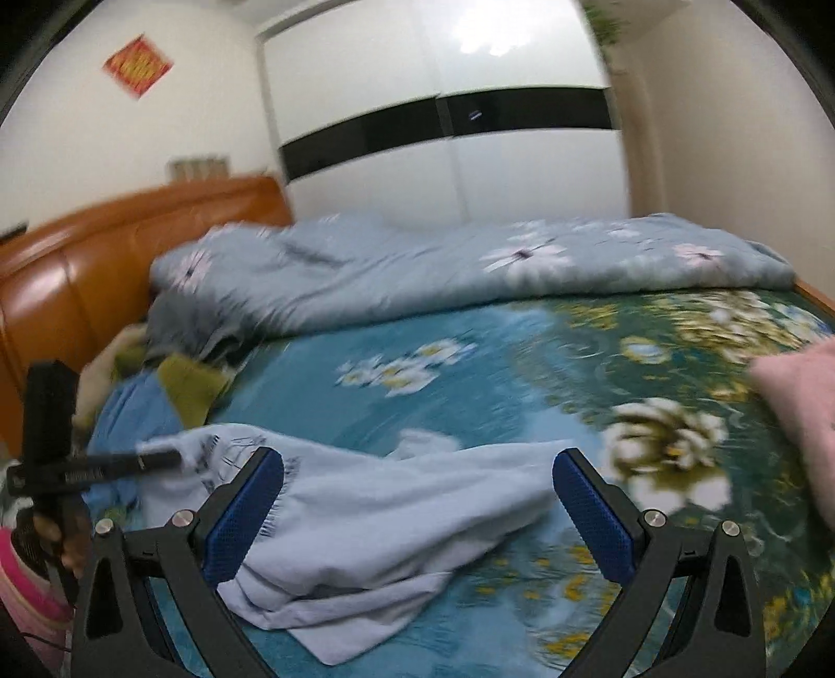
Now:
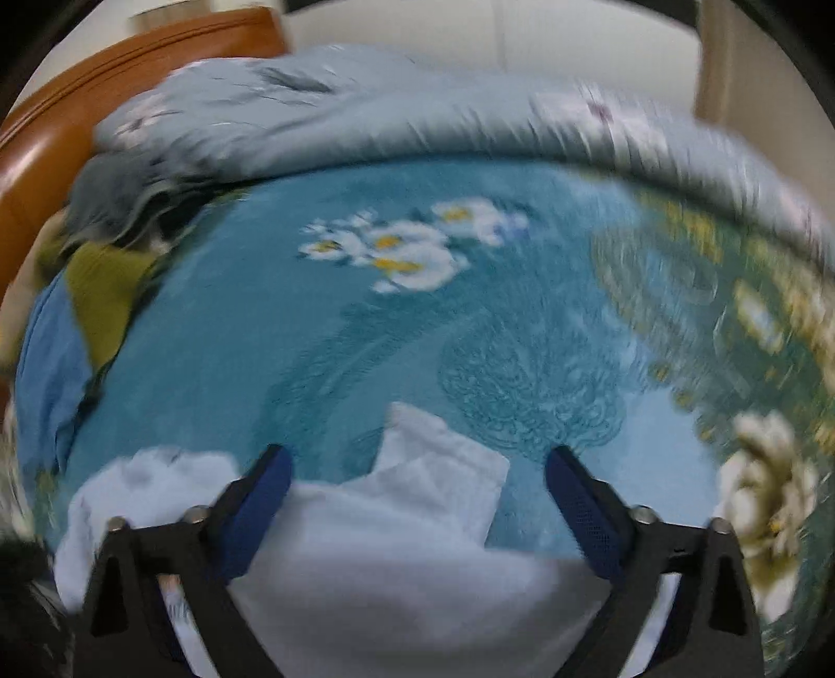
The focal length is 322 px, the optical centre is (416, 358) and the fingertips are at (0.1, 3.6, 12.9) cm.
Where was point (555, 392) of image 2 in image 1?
[484, 421]
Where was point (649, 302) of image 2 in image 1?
[547, 368]
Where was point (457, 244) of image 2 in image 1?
[432, 366]
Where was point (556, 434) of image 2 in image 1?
[485, 437]
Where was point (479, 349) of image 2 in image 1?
[444, 411]
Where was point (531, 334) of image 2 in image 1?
[473, 399]
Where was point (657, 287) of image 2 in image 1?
[554, 359]
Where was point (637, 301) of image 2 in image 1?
[539, 370]
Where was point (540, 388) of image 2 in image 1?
[476, 421]
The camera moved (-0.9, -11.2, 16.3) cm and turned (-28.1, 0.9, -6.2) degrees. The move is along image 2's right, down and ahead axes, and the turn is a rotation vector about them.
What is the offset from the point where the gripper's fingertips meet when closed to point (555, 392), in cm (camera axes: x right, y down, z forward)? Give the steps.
Match in image 1: (484, 421)
Lens distortion: small
With the camera's turn undone = (484, 421) rotated by (28.1, -0.9, 6.2) degrees = (481, 267)
Parallax in y = 267 - 392 = -125 px
Pixels from centre = 267 - 358 = -91 px
Depth = (focal length × move down - pixels from centre × move ahead) / parallax = (322 × (-11.2) - (-91) × 16.3) / (-125) = (-3606.4 - (-1483.3)) / (-125) = -2123.1 / (-125) = 17.0 cm
Right of the camera ≈ 7.9 cm
Down from the camera ≈ 1.9 cm
Offset = (right, down, depth) - fingertips = (7.9, 1.9, 17.0) - (0.1, 3.6, 12.9) = (7.8, -1.7, 4.1) cm
Between the fingers? no
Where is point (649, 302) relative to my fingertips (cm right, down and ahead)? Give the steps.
Match in image 1: (547, 368)
Lens distortion: too large to triangulate
Depth by eye ≈ 19.9 cm
Right of the camera ≈ 18.1 cm
Down from the camera ≈ -4.4 cm
Offset = (right, down, depth) - fingertips = (18.1, -4.4, 19.9) - (0.1, 3.6, 12.9) = (18.0, -8.0, 7.0) cm
Between the fingers? no
